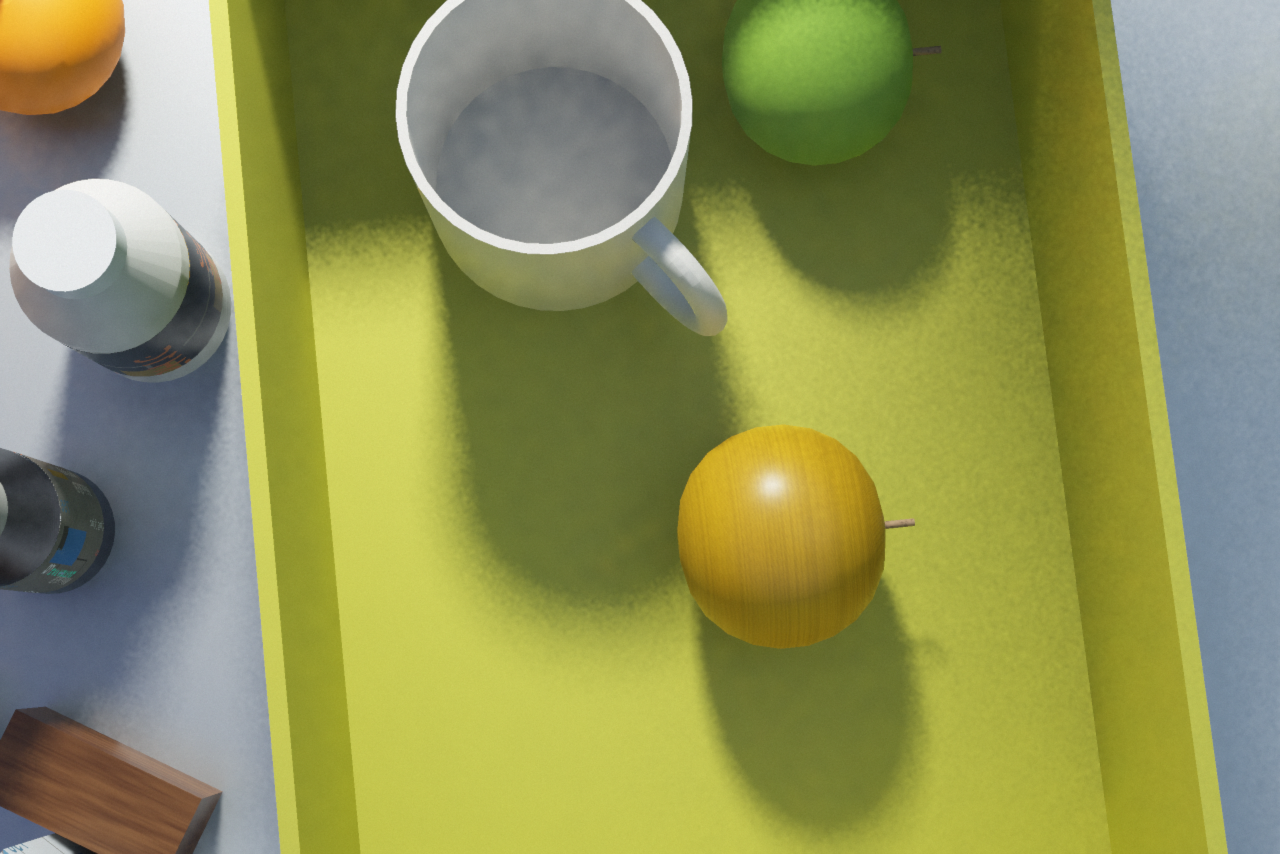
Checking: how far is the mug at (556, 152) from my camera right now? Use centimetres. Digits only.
68.6
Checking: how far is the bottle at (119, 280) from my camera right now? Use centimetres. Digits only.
59.1
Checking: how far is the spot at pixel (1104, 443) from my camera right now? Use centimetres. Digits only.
61.7
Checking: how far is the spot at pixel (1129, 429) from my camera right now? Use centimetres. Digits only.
58.6
